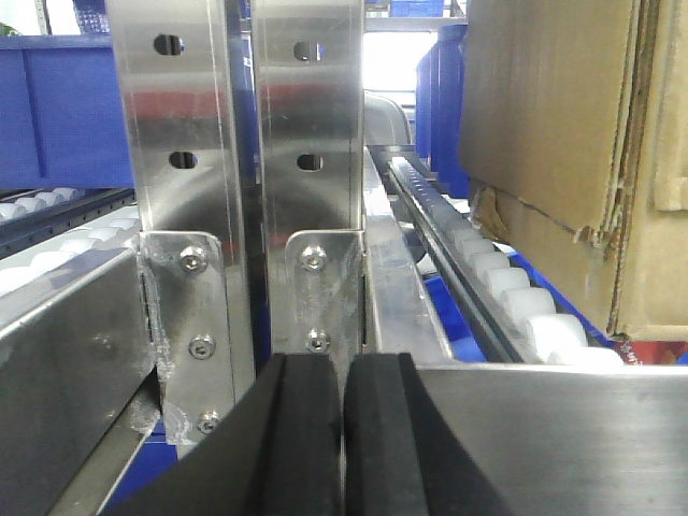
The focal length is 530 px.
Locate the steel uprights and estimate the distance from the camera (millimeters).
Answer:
[288, 124], 232 millimeters

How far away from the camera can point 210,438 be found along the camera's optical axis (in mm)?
77

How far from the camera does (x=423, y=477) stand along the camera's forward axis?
0.07 meters

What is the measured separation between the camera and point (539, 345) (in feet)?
0.89

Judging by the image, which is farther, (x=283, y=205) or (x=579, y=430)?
(x=283, y=205)

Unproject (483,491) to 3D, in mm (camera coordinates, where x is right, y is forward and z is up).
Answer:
(18, 65, -31)

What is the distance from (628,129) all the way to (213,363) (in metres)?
0.22

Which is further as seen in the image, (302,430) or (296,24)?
(296,24)

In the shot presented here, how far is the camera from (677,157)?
21.6cm

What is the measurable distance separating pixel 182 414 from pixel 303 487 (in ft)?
0.81

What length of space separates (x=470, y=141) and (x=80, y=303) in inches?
15.41

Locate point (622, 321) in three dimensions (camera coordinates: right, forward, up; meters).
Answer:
(0.135, 0.249, -0.040)

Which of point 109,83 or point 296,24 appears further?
point 109,83

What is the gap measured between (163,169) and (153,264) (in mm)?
54

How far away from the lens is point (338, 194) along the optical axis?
24.1 centimetres

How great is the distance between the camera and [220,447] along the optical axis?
0.245 ft

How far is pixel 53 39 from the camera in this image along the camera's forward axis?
1.919ft

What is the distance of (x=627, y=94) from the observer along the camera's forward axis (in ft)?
0.75
